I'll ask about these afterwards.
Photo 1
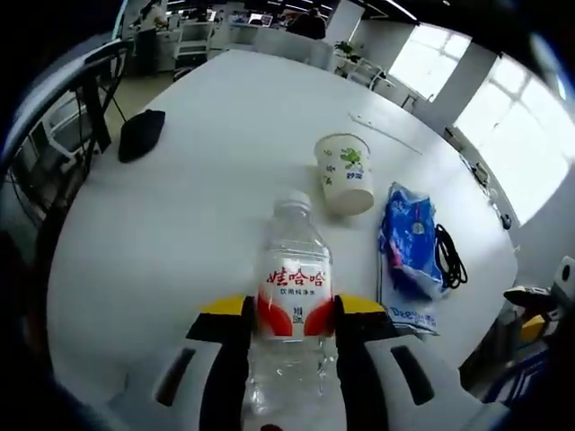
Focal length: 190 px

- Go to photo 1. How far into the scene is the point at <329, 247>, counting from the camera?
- 18.7 centimetres
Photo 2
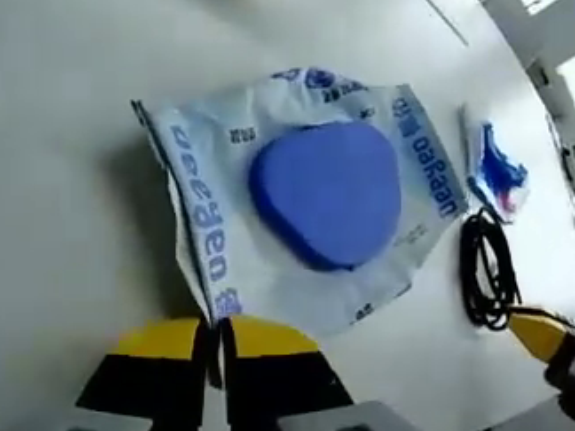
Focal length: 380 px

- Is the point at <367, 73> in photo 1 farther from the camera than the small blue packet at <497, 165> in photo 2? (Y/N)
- Y
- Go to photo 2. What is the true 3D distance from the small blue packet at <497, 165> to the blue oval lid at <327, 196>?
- 29.3 centimetres
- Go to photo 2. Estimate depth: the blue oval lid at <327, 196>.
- 17.0 centimetres
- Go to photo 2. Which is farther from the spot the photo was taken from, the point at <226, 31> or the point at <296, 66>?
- The point at <296, 66>
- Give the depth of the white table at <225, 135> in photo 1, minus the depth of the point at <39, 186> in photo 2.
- 12.9 centimetres
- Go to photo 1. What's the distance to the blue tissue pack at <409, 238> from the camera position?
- 20.0 centimetres
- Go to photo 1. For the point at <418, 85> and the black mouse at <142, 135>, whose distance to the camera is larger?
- The point at <418, 85>
